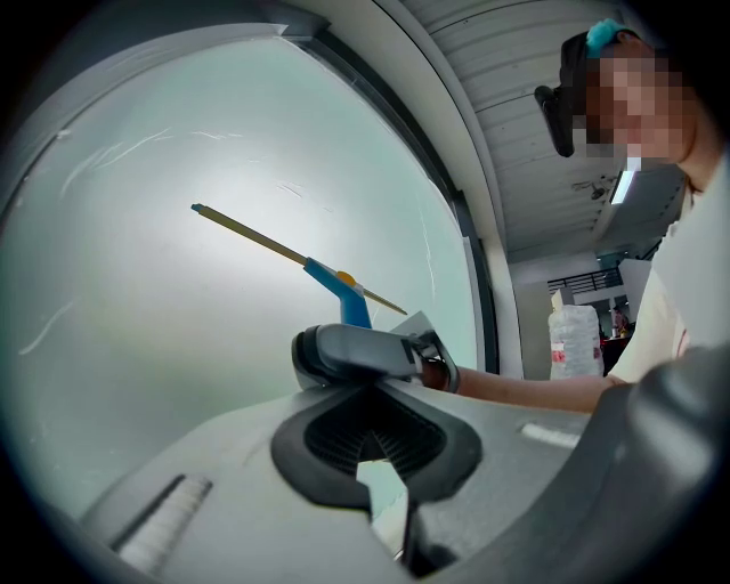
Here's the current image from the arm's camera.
Which is nearer in depth, the spot at pixel (416, 195) or the spot at pixel (484, 201)? Answer in a sentence. Pretty sure it's the spot at pixel (416, 195).
How far does the camera sit from the spot at pixel (270, 212)? Answer in a sentence. It's 0.185 m away.
Tell me the distance from the camera to the spot at pixel (356, 357). Answer in a sentence. Its depth is about 0.096 m.
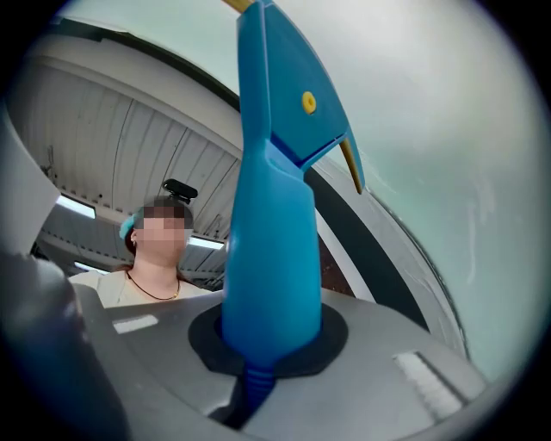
Which is nearer in depth, the blue handle @ (271, 214) or the spot at pixel (223, 243)? Answer in a sentence. Pretty sure it's the blue handle @ (271, 214).
How far does the camera sit from the spot at pixel (250, 195)? Answer in a sentence. It's 0.068 m away.
Tell me the distance from the camera to the spot at pixel (200, 226). Answer in a sentence. Its depth is about 2.241 m.
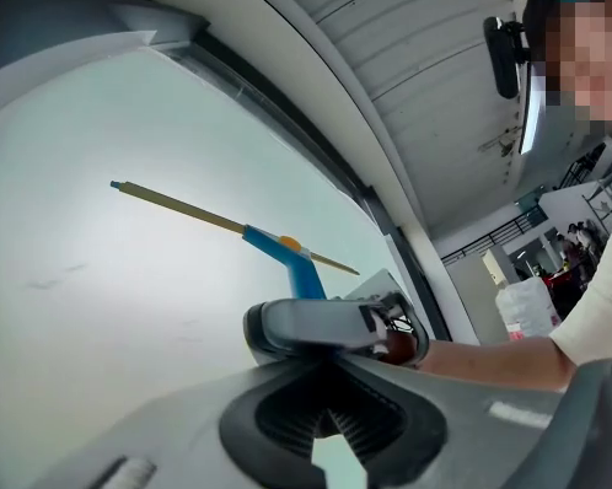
Which is nearer in depth, the spot at pixel (293, 171) or the spot at pixel (443, 253)? Answer in a sentence. Pretty sure it's the spot at pixel (293, 171).
How far does the camera sit from the spot at pixel (345, 290)? Answer in a sentence. It's 0.432 m away.
Tell me the distance from the camera to the spot at pixel (301, 139). Answer in a sentence. Its depth is about 1.133 m.
